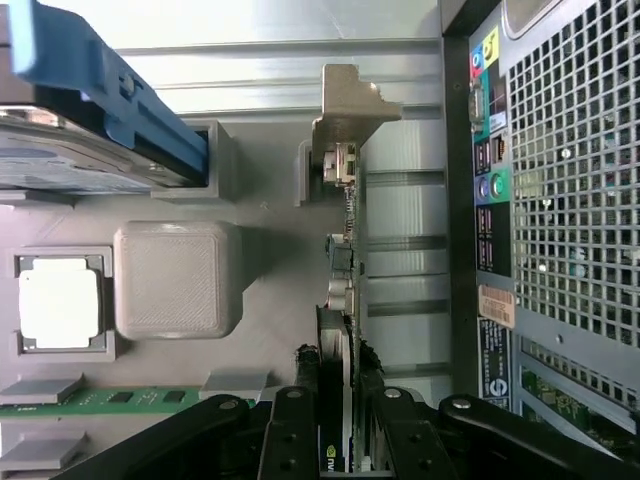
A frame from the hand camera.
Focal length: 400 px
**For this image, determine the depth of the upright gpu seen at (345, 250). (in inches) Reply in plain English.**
From where the picture was taken, the upright gpu seen at (345, 250) is about 5.9 in away.

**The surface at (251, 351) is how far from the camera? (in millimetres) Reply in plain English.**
In this image, the depth of the surface at (251, 351) is roughly 235 mm.

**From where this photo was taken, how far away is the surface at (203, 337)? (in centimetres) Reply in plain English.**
The surface at (203, 337) is at a depth of 9.5 cm.

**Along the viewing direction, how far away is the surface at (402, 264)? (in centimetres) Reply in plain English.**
From where the picture was taken, the surface at (402, 264) is about 24.2 cm away.

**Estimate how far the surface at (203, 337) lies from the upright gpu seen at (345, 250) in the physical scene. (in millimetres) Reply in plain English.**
A straight line from the upright gpu seen at (345, 250) to the surface at (203, 337) would be 70 mm long.

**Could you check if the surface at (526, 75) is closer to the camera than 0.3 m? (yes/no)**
Yes

